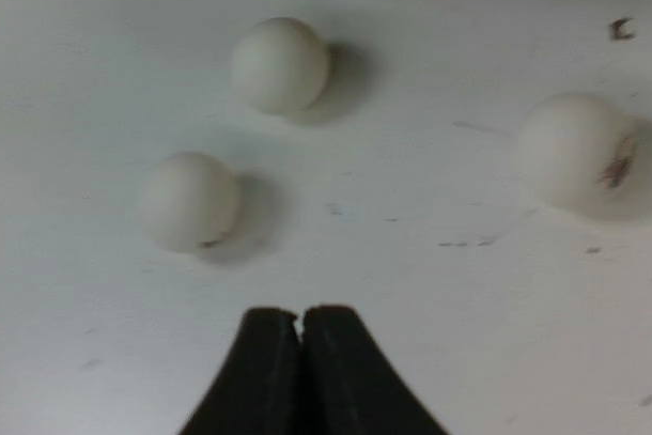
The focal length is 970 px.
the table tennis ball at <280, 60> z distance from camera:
382 millimetres
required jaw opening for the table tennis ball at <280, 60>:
40 millimetres
